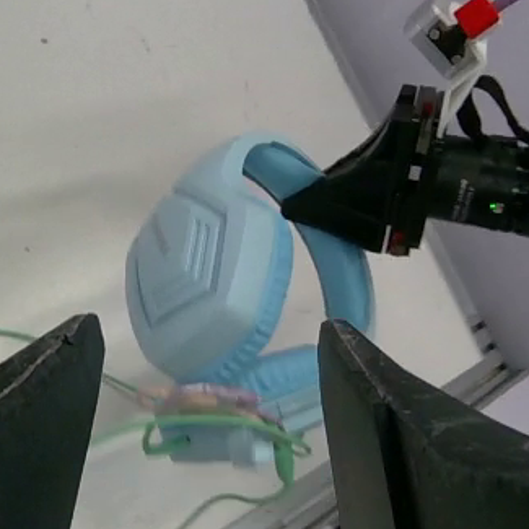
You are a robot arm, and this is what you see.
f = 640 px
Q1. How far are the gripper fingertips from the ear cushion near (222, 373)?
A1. 188 millimeters in a straight line.

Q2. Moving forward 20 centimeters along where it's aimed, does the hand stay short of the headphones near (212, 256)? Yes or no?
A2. no

